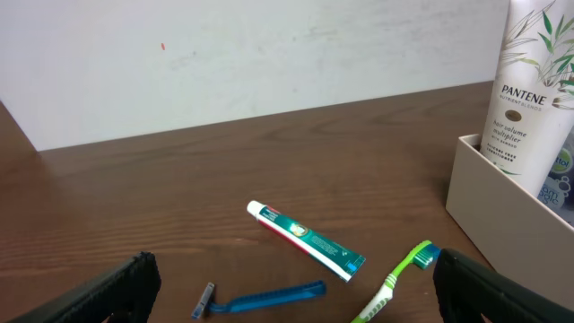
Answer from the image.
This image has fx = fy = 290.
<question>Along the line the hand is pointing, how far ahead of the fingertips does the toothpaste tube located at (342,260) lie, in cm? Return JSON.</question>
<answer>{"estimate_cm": 14}</answer>
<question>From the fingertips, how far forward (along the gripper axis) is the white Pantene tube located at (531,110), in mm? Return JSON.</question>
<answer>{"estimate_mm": 134}</answer>
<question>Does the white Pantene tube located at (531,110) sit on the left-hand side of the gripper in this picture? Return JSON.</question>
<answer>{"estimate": false}</answer>
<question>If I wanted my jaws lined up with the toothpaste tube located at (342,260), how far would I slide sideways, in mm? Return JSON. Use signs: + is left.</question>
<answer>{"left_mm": -51}</answer>
